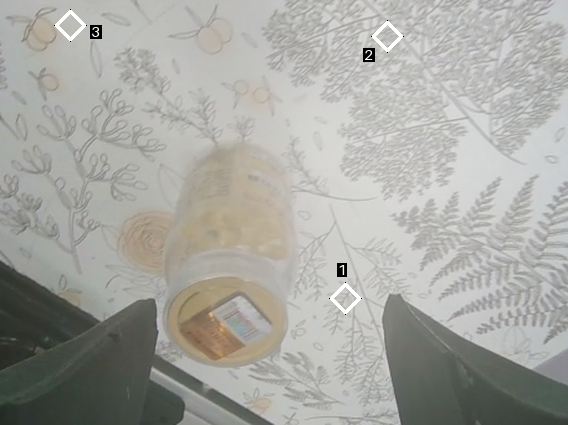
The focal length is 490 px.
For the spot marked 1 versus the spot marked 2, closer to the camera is the spot marked 2.
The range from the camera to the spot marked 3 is 195mm.
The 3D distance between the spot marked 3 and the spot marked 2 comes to 127mm.
